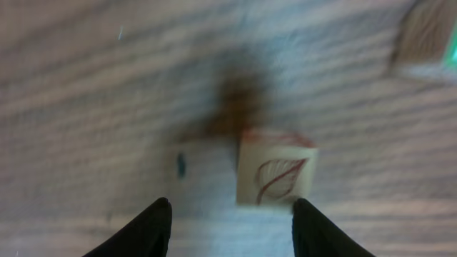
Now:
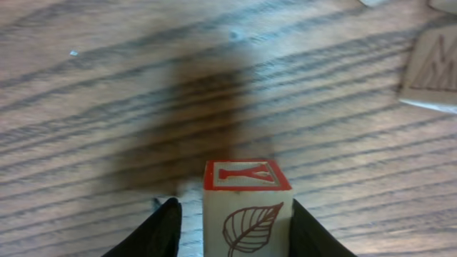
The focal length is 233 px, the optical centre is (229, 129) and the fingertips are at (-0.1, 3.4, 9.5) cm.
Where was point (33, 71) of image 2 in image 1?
[88, 51]
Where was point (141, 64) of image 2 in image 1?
[171, 42]
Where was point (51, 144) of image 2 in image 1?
[100, 107]
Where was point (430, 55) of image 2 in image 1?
[416, 27]
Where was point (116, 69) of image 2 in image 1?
[151, 47]
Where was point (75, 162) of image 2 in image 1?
[119, 121]
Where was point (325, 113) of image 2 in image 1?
[328, 81]
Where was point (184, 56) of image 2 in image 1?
[206, 35]
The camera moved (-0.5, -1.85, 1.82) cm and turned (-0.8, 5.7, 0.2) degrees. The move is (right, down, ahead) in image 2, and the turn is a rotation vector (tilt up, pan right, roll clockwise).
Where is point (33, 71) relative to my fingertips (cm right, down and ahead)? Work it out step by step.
Match in image 1: (88, 51)
Lens distortion: small
With the camera's turn undone = (88, 51) rotated by (0.8, -5.7, -0.2) degrees = (53, 42)
Parallax in y = 42 - 71 = -29 px
Pixels from centre = 42 - 129 = -87 px
Depth = (focal length · move down - pixels from centre · move ahead) / parallax = (233 · (-1.85) - (-87) · 1.82) / (-29) = (-431.05 - (-158.34)) / (-29) = -272.71 / (-29) = 9.4 cm
Right of the camera = (x - centre x) · depth / focal length = (33 - 229) · 9.4 / 233 = -7.9 cm
Down from the camera = (y - centre y) · depth / focal length = (71 - 129) · 9.4 / 233 = -2.3 cm
Offset = (right, down, depth) - fingertips = (-7.9, -2.3, 9.4) - (-0.1, 3.4, 9.5) = (-7.8, -5.7, -0.1) cm
If I closed now, would that point be between the fingertips? no
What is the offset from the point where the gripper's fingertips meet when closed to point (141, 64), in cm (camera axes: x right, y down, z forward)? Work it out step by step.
Match in image 1: (171, 42)
Lens distortion: small
With the camera's turn undone = (171, 42) rotated by (0.8, -5.7, -0.2) degrees = (145, 36)
Parallax in y = 36 - 64 = -28 px
Pixels from centre = 36 - 129 = -93 px
Depth = (focal length · move down - pixels from centre · move ahead) / parallax = (233 · (-1.85) - (-93) · 1.82) / (-28) = (-431.05 - (-169.26)) / (-28) = -261.79 / (-28) = 9.3 cm
Right of the camera = (x - centre x) · depth / focal length = (141 - 229) · 9.3 / 233 = -3.5 cm
Down from the camera = (y - centre y) · depth / focal length = (64 - 129) · 9.3 / 233 = -2.6 cm
Offset = (right, down, depth) - fingertips = (-3.5, -2.6, 9.3) - (-0.1, 3.4, 9.5) = (-3.4, -6.0, -0.2) cm
If I closed now, would that point be between the fingertips? no
